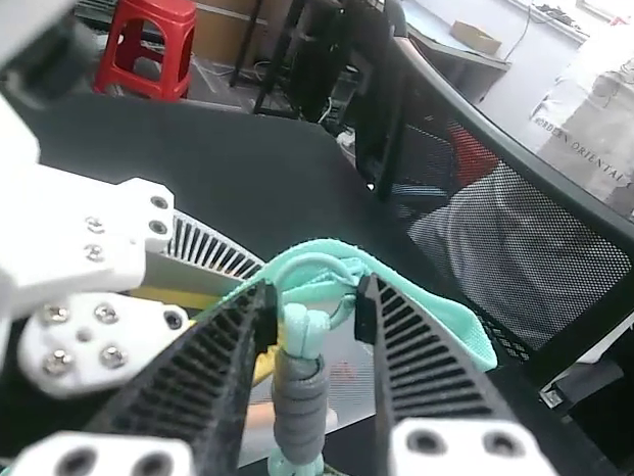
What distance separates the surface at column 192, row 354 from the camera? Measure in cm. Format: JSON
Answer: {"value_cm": 9.8}
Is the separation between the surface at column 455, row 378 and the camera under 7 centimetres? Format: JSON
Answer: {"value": false}
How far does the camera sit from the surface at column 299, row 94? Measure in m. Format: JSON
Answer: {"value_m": 2.195}
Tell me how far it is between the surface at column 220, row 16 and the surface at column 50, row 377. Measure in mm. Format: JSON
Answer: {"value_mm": 2442}
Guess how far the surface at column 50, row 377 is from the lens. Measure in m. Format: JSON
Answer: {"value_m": 0.087}
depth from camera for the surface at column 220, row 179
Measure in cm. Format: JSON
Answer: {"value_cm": 53.7}
